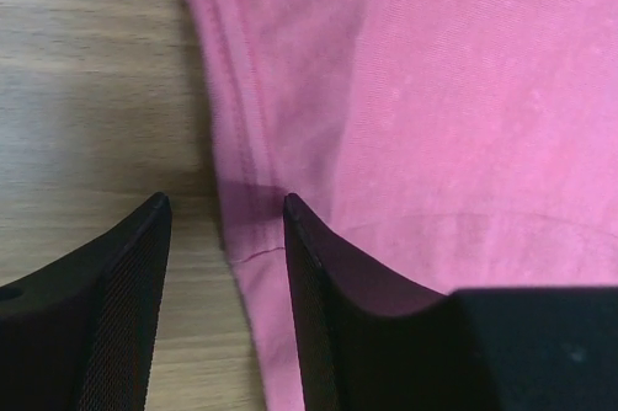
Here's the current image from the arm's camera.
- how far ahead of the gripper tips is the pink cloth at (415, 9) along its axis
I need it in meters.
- about 0.05 m
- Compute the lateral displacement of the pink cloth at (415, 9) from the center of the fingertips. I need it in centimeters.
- right 6 cm
